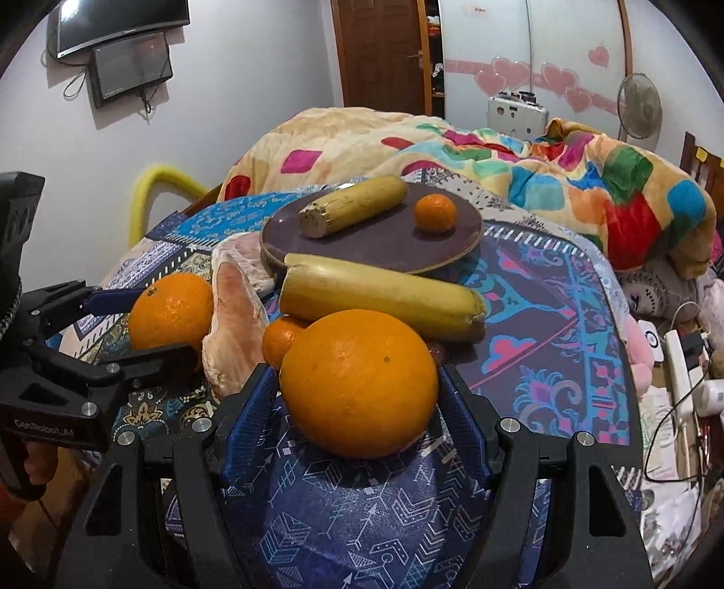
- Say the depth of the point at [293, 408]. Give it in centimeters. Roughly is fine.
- 10cm.
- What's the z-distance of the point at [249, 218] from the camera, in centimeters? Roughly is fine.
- 32cm.
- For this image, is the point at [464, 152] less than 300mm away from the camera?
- No.
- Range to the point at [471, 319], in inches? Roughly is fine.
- 5in.
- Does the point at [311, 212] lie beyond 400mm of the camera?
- No.
